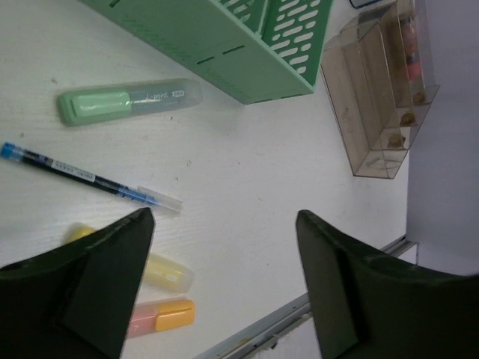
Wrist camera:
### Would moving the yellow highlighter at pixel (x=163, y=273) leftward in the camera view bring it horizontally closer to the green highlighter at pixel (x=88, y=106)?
yes

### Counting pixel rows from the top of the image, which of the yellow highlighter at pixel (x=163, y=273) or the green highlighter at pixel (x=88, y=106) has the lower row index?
the green highlighter

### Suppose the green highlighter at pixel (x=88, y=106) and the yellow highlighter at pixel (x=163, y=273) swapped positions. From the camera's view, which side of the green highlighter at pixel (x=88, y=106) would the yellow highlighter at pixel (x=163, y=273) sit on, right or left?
left

